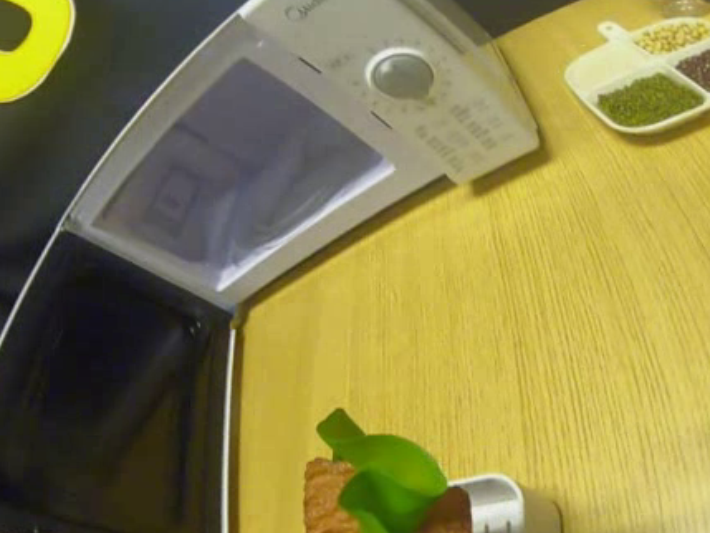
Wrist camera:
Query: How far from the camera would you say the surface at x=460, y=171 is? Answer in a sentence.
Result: I'd estimate 41.0 cm.
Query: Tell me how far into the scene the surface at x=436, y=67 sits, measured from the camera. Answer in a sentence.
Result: I'd say 34.1 cm.
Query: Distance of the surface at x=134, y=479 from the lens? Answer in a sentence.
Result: It's 34.8 cm away.
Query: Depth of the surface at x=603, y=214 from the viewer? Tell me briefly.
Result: Somewhere near 32.0 cm.
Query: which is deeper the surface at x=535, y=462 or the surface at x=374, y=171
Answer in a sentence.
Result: The surface at x=374, y=171 is more distant.
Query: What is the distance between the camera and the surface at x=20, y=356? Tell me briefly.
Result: About 34.5 cm.
